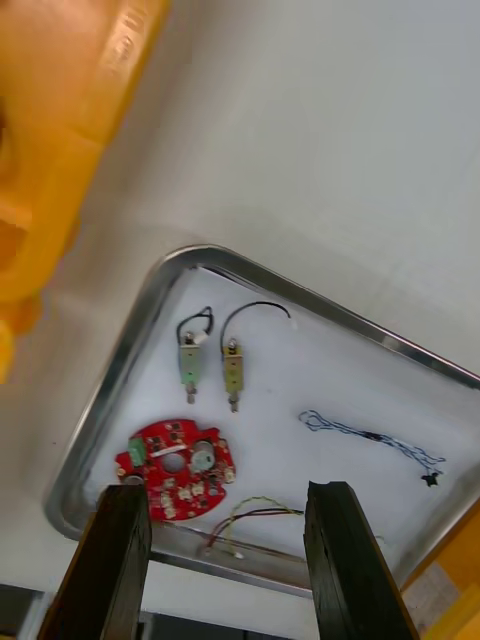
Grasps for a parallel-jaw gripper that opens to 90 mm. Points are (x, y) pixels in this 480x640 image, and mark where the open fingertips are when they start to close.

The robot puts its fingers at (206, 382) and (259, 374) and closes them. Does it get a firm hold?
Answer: Yes

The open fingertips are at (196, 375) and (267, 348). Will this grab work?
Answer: No

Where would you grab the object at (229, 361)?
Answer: [[208, 377], [255, 377]]

